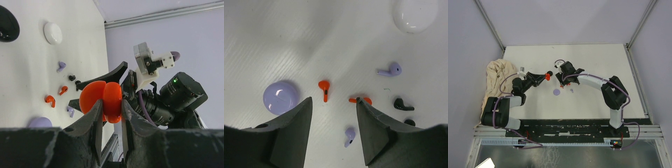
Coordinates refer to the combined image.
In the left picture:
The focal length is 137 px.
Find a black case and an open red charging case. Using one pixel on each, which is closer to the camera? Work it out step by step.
Black case: pixel (7, 24), depth: about 19.0 cm
Open red charging case: pixel (105, 99), depth: about 14.0 cm
Comparison: 14.0 < 19.0
Closer to the camera: open red charging case
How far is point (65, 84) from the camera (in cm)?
35.5
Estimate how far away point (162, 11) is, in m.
0.825
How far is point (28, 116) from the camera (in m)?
0.230
